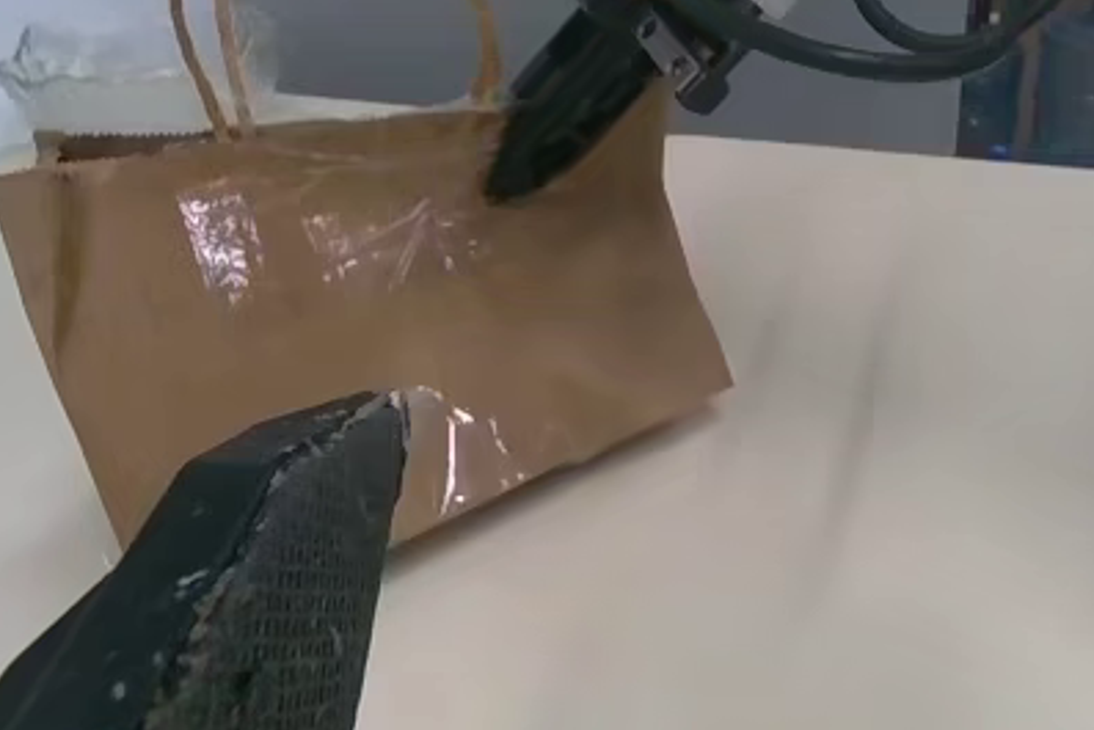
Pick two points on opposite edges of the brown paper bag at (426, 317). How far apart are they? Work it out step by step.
Actual span ~ 20.4 cm
Endpoints: (57, 380), (688, 274)
Apparent span = sqrt((688 - 57)**2 + (380 - 274)**2) = 640 px
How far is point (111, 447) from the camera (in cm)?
30.1
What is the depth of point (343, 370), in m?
0.329
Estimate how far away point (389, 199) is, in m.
0.341
